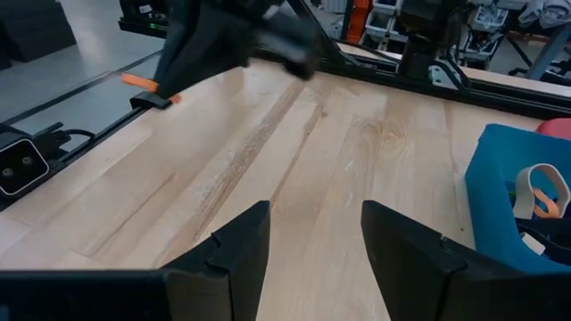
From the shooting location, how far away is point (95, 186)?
300 mm

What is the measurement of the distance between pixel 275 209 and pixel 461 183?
0.23 metres

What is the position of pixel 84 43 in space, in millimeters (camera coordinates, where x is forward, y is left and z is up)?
(2679, 1894, 1114)

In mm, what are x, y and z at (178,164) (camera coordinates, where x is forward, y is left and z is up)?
(335, 125, -3)

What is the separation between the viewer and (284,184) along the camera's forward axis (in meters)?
0.32

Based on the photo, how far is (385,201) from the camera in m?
0.32

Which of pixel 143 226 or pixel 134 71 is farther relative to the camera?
pixel 134 71

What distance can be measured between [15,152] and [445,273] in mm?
358

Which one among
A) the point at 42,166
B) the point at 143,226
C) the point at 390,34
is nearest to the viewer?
the point at 143,226

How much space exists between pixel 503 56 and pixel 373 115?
3475 mm

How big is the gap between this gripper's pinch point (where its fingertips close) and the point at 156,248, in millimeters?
199

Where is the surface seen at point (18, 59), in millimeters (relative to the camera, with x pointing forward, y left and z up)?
(2314, 2164, 830)

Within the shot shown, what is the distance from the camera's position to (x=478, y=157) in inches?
12.56

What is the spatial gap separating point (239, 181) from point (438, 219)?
21.5 cm

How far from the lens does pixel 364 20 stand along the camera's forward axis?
6.613 ft

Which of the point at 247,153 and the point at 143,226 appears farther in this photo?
the point at 247,153

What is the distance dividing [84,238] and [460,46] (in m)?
2.08

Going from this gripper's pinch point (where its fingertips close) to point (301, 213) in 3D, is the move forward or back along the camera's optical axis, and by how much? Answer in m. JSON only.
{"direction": "forward", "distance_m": 0.185}

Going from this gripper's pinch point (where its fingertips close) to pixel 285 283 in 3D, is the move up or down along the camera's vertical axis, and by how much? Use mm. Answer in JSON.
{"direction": "down", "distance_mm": 81}

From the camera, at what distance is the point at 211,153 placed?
13.95 inches

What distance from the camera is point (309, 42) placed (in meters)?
0.21

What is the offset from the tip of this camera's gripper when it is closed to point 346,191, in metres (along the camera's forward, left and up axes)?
(0.213, -0.056, -0.014)

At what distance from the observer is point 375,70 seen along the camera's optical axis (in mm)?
524

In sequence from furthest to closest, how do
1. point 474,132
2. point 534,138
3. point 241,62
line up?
point 474,132 > point 534,138 > point 241,62

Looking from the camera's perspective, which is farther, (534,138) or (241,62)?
(534,138)

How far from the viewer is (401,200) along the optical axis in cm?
31.8

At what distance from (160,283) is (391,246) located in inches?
2.60
